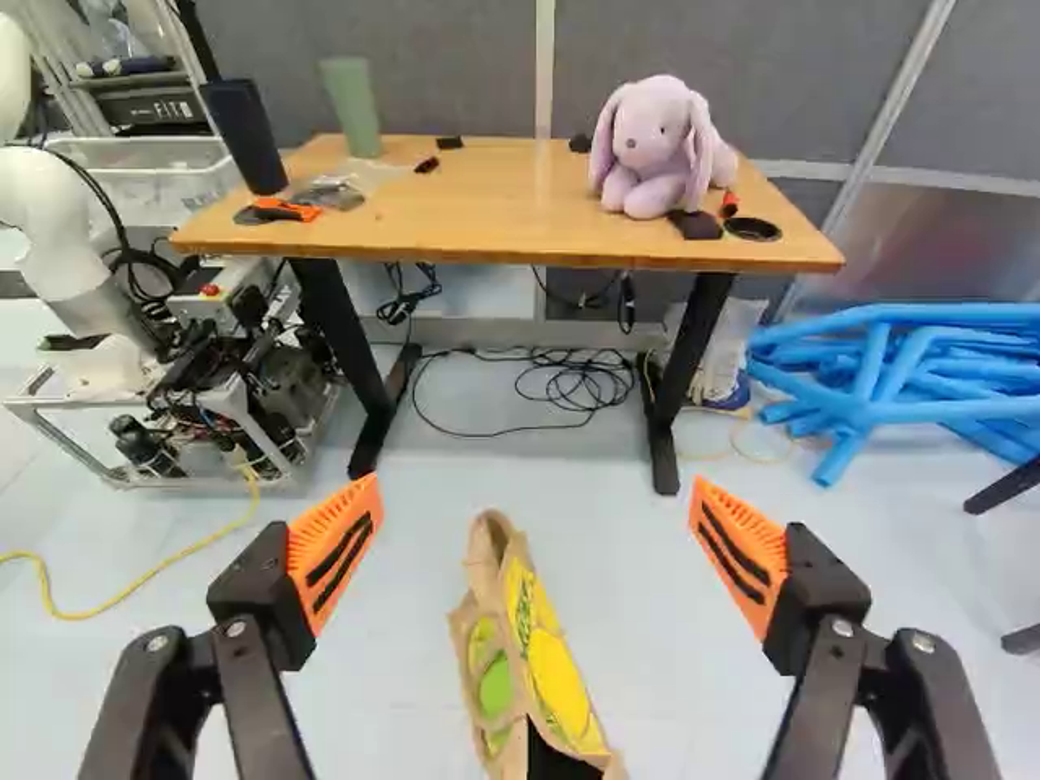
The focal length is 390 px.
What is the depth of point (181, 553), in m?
0.974
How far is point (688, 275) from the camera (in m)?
1.234
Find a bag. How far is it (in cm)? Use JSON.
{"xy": [537, 723], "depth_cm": 52.8}
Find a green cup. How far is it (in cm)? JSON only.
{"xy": [345, 73], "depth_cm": 74.2}
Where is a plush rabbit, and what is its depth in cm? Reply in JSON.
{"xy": [658, 150], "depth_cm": 59.3}
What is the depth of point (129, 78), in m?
2.354
